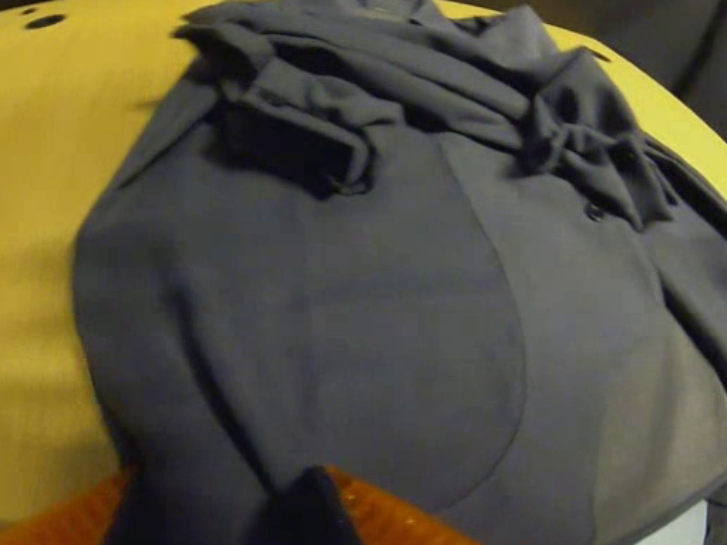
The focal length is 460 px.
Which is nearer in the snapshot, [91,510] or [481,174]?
[91,510]

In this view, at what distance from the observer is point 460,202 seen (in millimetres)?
248

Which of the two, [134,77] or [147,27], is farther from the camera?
[147,27]

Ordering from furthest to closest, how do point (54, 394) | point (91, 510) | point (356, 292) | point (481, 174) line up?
1. point (481, 174)
2. point (356, 292)
3. point (54, 394)
4. point (91, 510)

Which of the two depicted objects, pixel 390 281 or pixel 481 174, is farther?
pixel 481 174

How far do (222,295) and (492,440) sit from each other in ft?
0.417

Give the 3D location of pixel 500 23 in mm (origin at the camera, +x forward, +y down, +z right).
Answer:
(418, -302, 172)

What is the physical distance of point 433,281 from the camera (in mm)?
207

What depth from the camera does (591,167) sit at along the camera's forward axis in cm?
27.3

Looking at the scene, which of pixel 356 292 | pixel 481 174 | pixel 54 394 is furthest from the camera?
pixel 481 174

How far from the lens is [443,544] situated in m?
0.095

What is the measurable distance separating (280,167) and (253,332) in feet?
0.362

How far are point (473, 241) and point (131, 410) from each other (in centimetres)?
18.1

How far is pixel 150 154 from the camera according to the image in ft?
0.726

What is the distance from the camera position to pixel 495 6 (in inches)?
25.20

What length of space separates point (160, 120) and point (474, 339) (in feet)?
0.718

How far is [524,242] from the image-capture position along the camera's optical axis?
24.0 centimetres

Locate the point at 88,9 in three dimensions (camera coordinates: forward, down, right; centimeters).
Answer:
(41.0, -39.4, -31.3)

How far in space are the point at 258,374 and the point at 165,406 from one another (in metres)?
0.036

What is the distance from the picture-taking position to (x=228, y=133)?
0.237 meters

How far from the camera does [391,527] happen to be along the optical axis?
0.342ft

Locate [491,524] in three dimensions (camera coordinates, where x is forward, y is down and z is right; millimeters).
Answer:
(141, 102, 55)

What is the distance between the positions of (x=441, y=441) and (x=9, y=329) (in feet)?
0.609
